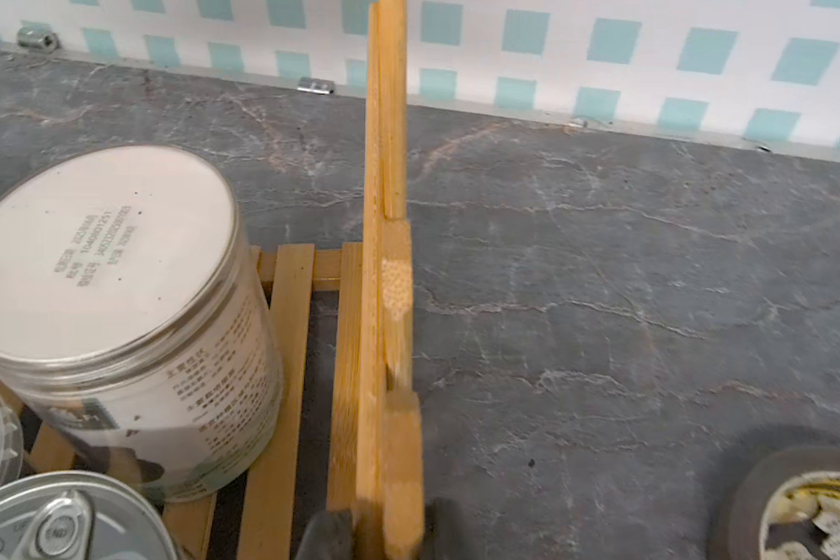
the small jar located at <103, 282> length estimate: 125mm
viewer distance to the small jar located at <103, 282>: 166mm
